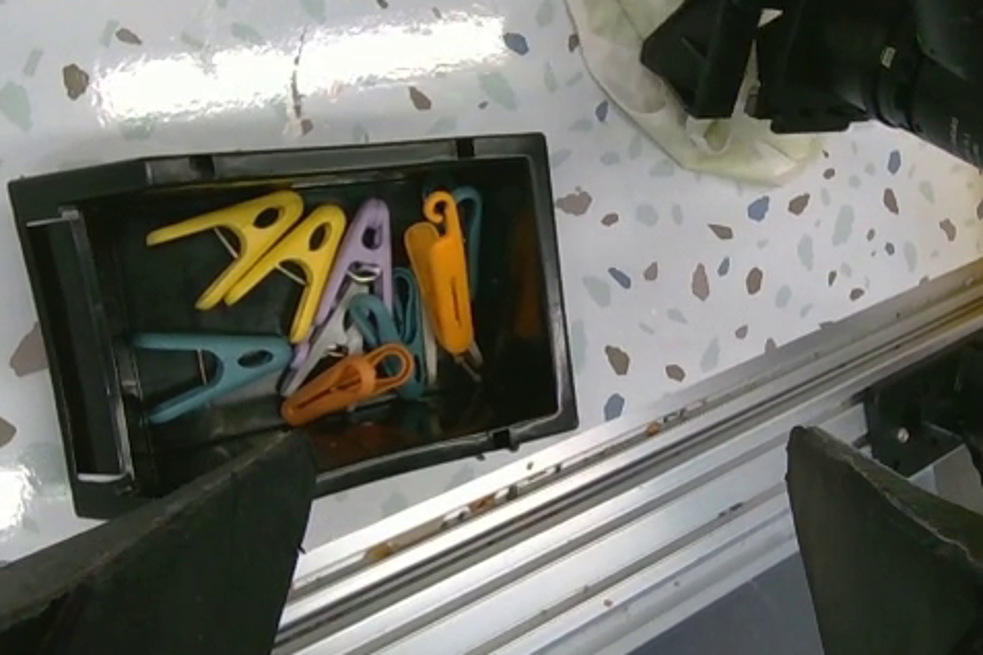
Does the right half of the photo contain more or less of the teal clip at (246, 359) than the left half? Less.
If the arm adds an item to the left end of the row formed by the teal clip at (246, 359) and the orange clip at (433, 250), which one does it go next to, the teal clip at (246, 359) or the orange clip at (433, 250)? The teal clip.
